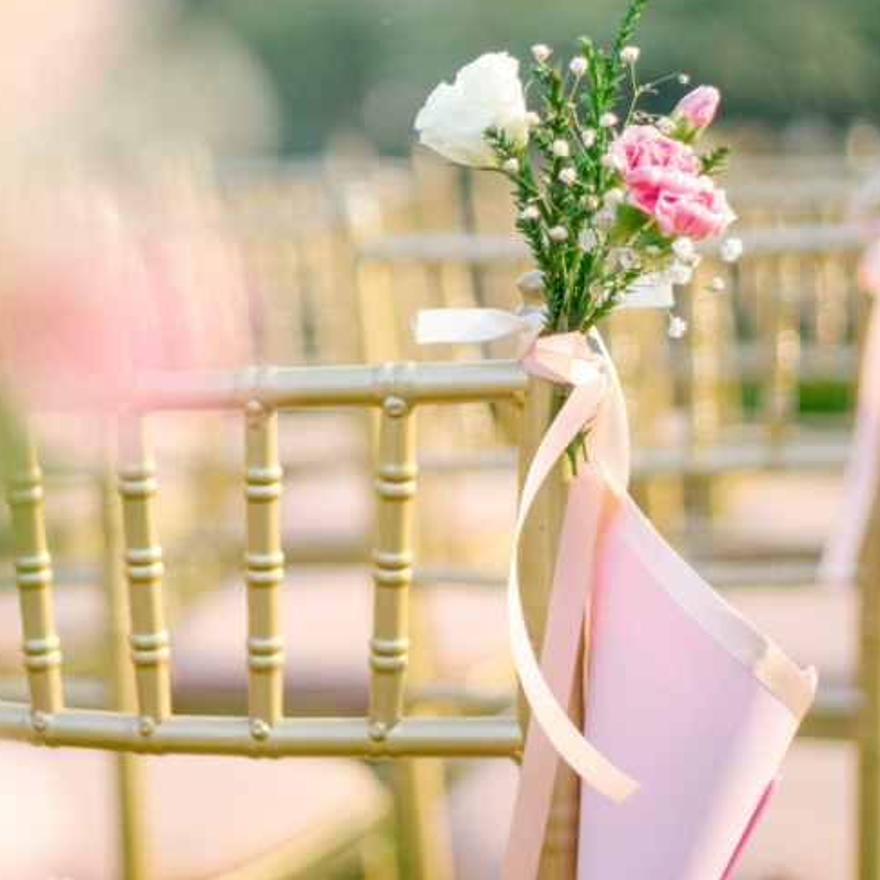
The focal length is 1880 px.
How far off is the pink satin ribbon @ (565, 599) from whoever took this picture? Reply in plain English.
Approximately 96.8 centimeters.
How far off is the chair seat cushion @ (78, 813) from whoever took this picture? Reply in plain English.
Approximately 144.1 centimeters.
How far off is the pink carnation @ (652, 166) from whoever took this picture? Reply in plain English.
Approximately 90.9 centimeters.
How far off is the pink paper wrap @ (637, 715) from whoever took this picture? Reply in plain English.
Approximately 95.8 centimeters.
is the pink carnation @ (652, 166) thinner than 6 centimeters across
Yep
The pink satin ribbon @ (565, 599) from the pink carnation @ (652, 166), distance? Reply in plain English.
22.8 centimeters
